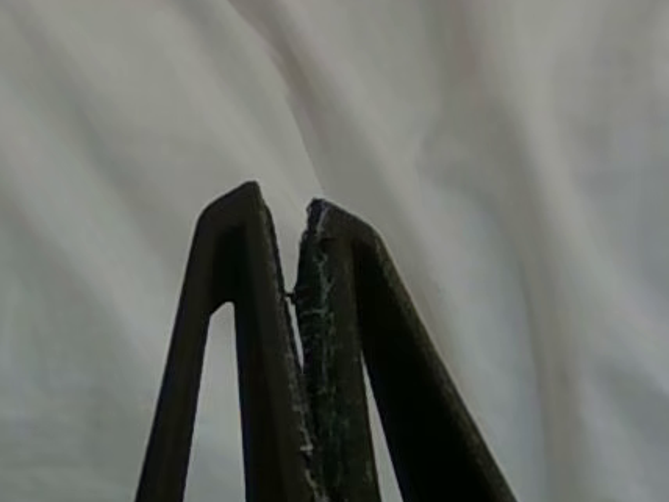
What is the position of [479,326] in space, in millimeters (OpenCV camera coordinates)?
(48, 26, 358)

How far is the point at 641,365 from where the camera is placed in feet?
1.16

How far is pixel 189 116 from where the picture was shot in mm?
372

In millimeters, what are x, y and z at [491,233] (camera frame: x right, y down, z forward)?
(54, -6, 371)

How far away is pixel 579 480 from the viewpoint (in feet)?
1.14

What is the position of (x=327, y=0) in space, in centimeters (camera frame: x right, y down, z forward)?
(-0.4, -10.1, 41.8)

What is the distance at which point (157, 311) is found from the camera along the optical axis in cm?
34.0

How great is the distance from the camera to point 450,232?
0.37 m

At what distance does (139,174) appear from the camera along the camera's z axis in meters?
0.36

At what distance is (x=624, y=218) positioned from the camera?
1.224 feet

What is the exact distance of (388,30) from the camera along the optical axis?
0.41 meters

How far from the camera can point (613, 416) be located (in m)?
0.35
